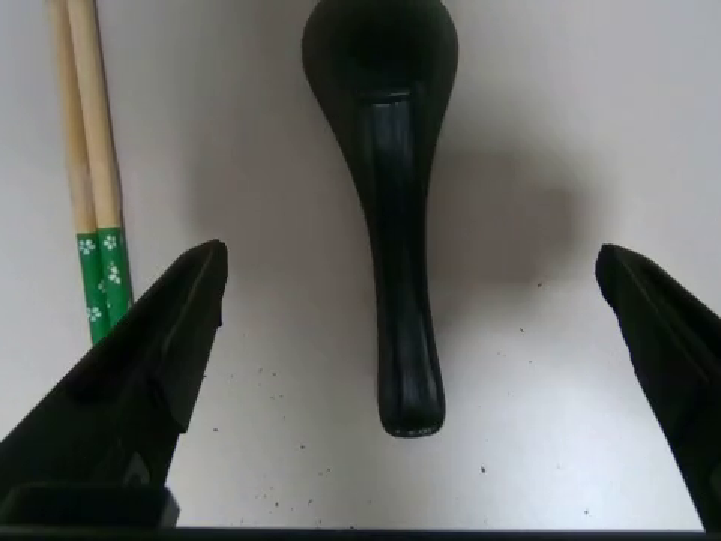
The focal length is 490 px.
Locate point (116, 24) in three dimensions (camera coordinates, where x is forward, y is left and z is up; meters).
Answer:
(0.166, 0.081, 0.082)

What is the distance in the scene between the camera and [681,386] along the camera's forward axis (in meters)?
0.09

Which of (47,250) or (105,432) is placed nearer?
(105,432)

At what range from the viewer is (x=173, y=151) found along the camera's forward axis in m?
0.17

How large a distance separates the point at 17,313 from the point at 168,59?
0.350 feet

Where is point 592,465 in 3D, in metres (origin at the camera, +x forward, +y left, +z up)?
(0.184, -0.089, -0.074)

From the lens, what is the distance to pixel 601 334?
0.17 m

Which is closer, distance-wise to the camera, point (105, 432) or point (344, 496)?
point (105, 432)

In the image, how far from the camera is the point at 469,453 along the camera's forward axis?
0.19 metres

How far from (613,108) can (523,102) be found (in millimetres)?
30

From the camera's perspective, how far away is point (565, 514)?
0.19 m

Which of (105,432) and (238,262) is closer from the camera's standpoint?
(105,432)

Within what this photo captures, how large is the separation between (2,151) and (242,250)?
8.8cm

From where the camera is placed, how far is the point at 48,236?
17.7 centimetres

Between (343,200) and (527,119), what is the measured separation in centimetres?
6.7

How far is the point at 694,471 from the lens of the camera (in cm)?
8.7

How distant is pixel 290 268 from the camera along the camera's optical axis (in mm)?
175

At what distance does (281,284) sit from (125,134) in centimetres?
7.5

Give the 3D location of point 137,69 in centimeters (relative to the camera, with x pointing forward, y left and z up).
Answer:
(16.9, 7.6, 6.8)

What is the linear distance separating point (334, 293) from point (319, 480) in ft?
0.25

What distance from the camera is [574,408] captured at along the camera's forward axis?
0.18 meters
